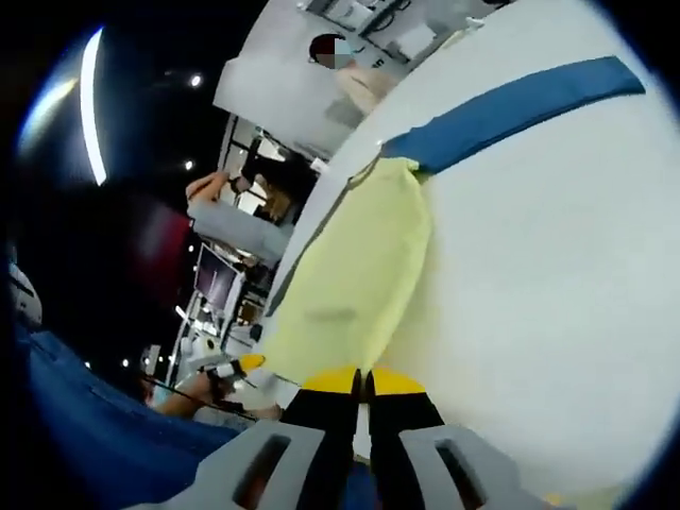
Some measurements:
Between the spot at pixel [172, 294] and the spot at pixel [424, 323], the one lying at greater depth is the spot at pixel [172, 294].
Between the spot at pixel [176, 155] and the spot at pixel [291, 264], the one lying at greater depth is the spot at pixel [176, 155].
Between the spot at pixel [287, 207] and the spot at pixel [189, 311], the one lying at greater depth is the spot at pixel [189, 311].
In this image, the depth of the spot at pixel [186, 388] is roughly 32.6 cm.
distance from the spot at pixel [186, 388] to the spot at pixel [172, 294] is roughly 81.6 cm
